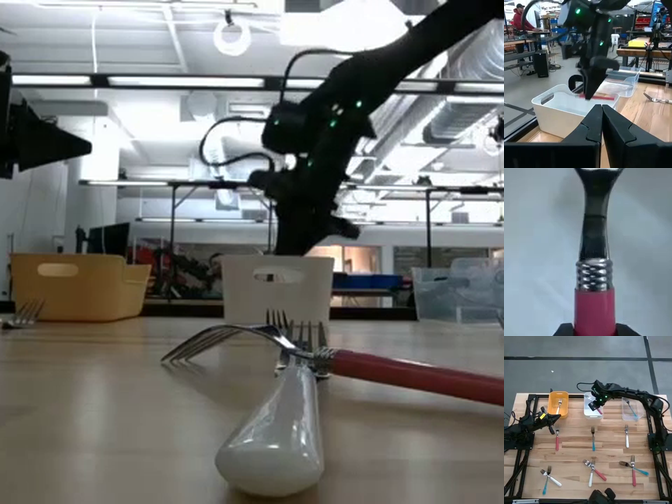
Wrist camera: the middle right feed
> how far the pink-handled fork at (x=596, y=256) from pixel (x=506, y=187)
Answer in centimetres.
12.9 centimetres
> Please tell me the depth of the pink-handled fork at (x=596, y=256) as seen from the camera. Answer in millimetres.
94 millimetres
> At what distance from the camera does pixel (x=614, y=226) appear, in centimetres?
18.1 centimetres
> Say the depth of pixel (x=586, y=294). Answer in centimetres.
9.3 centimetres
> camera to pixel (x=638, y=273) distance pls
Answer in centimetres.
17.7 centimetres
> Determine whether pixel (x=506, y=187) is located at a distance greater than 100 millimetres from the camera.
yes
